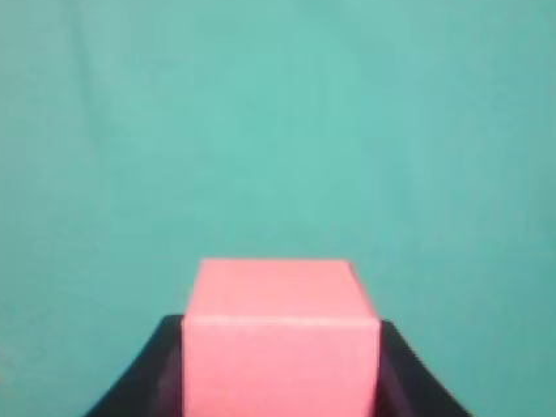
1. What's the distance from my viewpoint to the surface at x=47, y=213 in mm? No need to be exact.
That's 308 mm.
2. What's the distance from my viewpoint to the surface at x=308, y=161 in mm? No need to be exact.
That's 291 mm.
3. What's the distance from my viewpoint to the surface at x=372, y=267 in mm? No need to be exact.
That's 289 mm.
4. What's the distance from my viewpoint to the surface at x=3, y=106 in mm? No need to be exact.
That's 308 mm.
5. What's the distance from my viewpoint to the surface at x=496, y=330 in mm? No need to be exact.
That's 282 mm.
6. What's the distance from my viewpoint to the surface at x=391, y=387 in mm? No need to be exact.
That's 93 mm.
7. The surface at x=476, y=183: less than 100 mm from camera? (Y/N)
N
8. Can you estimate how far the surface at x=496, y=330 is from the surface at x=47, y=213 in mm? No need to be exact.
212 mm
